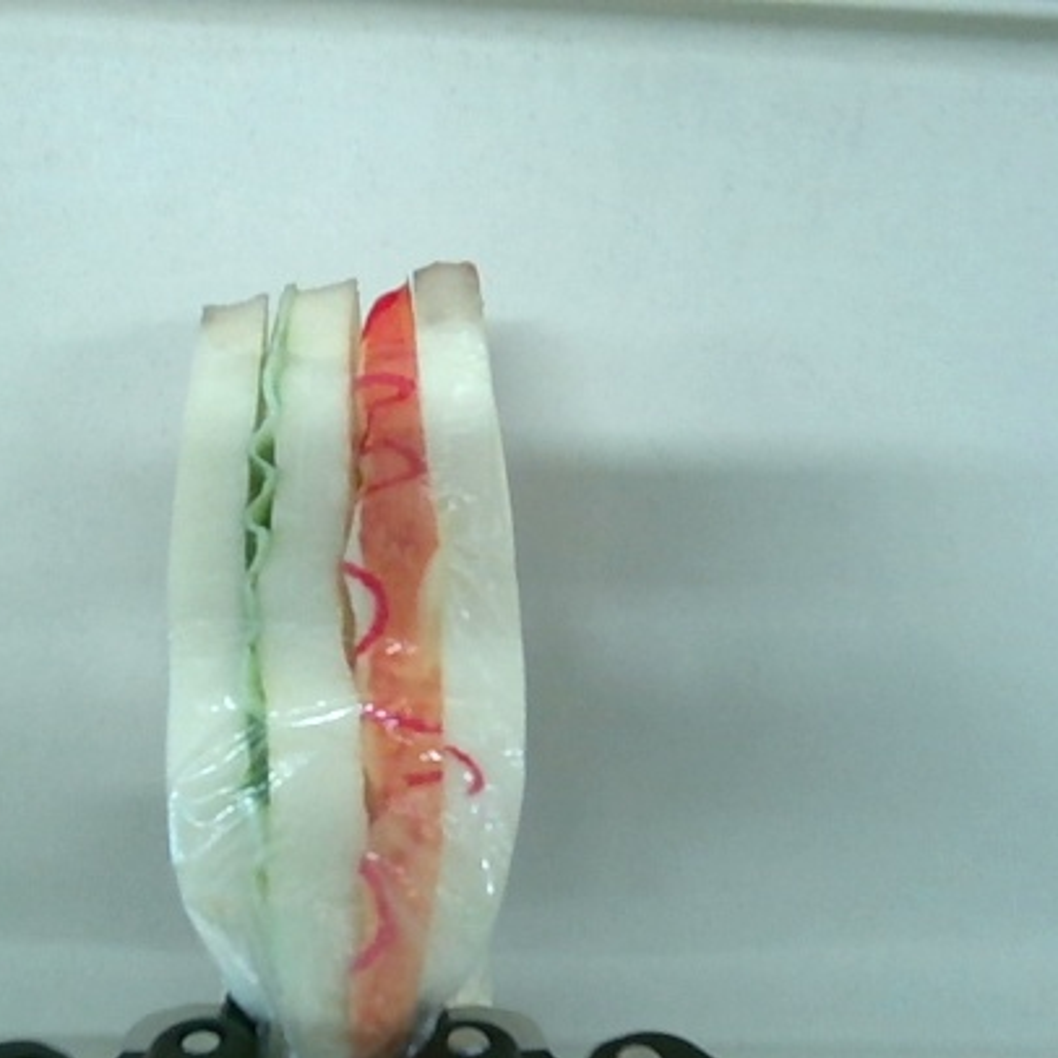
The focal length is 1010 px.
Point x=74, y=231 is 0.0 cm above the tabletop.
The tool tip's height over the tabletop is 8.1 cm.
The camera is 21.9 cm above the tabletop.
